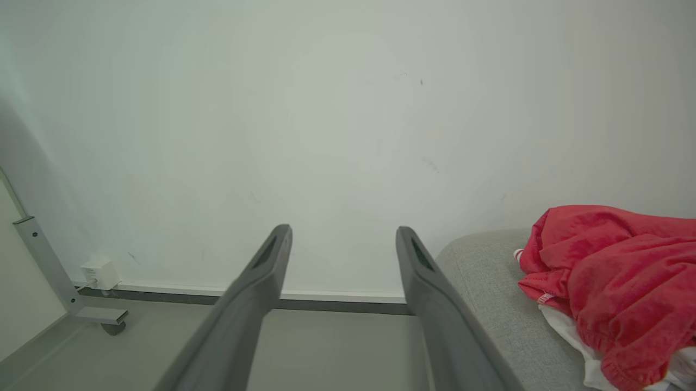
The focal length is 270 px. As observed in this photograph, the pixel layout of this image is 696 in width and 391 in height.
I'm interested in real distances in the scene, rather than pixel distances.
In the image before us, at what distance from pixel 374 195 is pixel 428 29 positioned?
335 mm

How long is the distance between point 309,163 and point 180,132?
0.323 metres

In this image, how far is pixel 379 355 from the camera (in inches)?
25.16

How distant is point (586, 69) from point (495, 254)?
1.264 ft

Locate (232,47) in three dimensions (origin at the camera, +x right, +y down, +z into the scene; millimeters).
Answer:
(-227, -348, 531)

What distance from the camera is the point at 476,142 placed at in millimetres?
529

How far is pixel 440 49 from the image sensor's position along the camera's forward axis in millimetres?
473

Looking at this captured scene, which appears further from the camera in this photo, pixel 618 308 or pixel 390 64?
pixel 390 64

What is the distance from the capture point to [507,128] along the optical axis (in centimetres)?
50.9

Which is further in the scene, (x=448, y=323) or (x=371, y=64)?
(x=371, y=64)

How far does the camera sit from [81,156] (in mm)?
703

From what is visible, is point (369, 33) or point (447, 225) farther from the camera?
point (447, 225)

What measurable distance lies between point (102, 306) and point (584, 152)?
1418 mm

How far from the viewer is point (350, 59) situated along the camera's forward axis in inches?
19.93

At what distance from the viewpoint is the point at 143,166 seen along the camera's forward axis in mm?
684

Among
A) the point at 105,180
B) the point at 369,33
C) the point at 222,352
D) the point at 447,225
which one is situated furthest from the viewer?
the point at 105,180

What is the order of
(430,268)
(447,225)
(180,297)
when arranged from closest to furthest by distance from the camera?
(430,268), (447,225), (180,297)

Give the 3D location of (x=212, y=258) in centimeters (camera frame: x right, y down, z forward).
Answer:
(-38.7, 11.9, 77.6)

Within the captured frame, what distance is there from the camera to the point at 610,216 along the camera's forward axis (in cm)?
25.7

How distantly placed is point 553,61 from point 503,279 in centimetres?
41.0

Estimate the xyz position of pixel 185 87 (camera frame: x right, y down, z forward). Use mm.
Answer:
(-352, -291, 581)

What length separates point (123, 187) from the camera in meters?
0.722

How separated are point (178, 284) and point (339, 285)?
1.735ft
